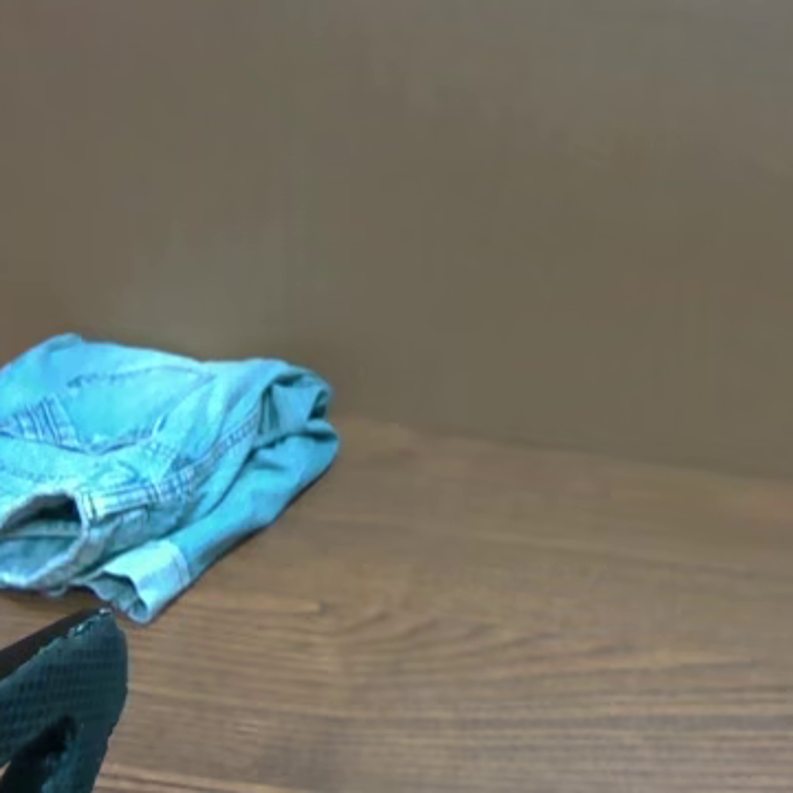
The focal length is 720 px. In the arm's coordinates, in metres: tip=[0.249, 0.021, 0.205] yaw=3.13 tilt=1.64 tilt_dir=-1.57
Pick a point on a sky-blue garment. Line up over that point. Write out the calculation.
Sky-blue garment: at (120, 454)
Where the gripper would land: below the image
Error right in the image: about -0.186 m
Error up in the image: about 0.296 m
Image right, in the arm's axes = (cos(yaw), sin(yaw)) = (cos(3.13), sin(3.13)) = (-1.000, 0.012)
Image up, in the arm's axes = (-sin(yaw), cos(yaw)) = (-0.012, -1.000)
Move = error right * image right + error up * image up = -0.186 * (-1.000, 0.012) + 0.296 * (-0.012, -1.000) = (0.182, -0.298) m
Target = tip + move = (0.249, 0.021) + (0.182, -0.298) = (0.431, -0.277) m
Length of the move = sqrt(0.182^2 + (-0.298)^2) = 0.349 m
Lined up before moving (within 0.02 m)? 0.349 >= 0.02, so no
